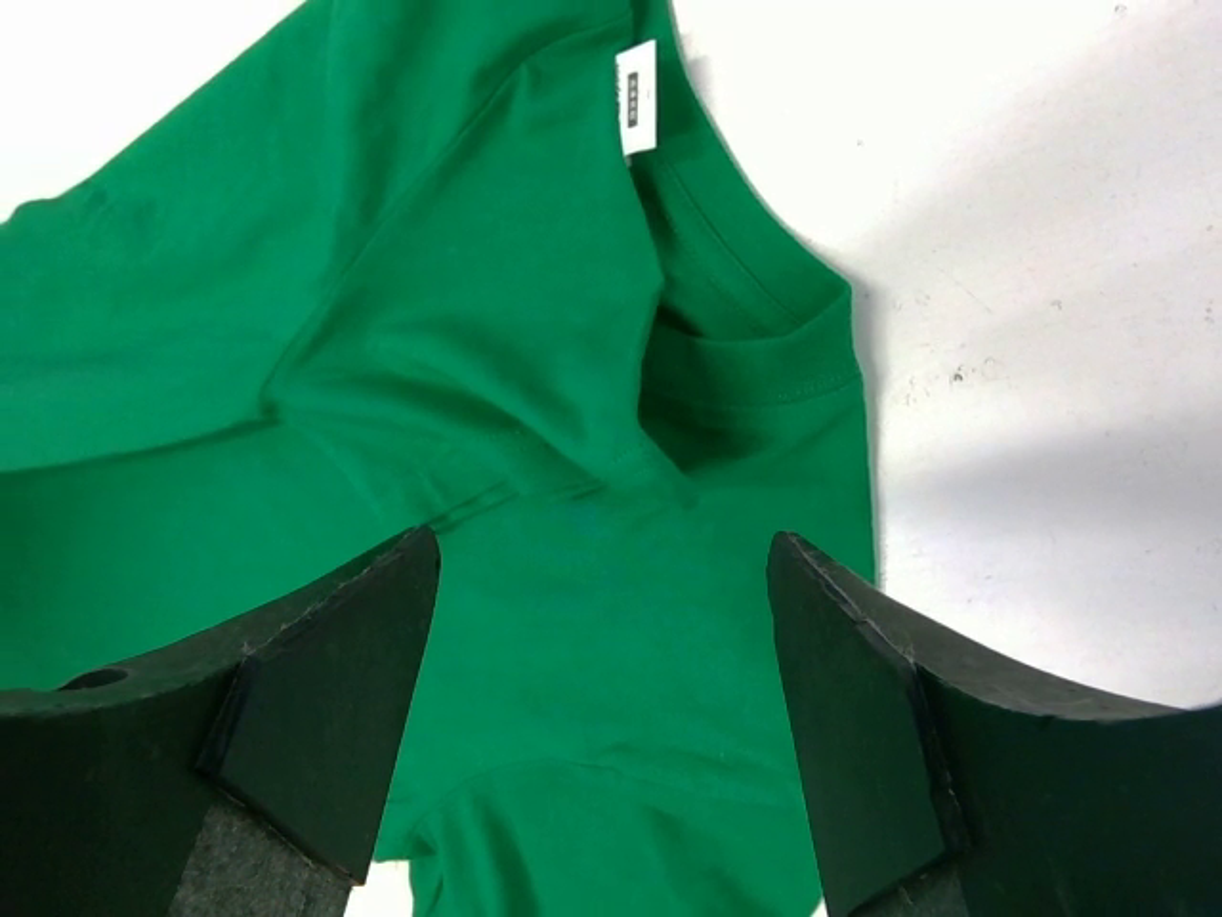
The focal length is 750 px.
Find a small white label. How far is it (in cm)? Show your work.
Position in the image: (638, 62)
Edge pixels: (636, 46), (636, 151)
Apparent size = 151 − 46 = 105 px
True size ≈ 3.0 cm
Depth = focal length × true size ÷ apparent size = 750 × 3.0 ÷ 105 = 21.4 cm
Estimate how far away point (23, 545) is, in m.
0.408
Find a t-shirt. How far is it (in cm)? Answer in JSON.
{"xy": [379, 295], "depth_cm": 27.9}
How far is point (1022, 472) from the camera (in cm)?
20.3
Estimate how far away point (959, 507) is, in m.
0.211
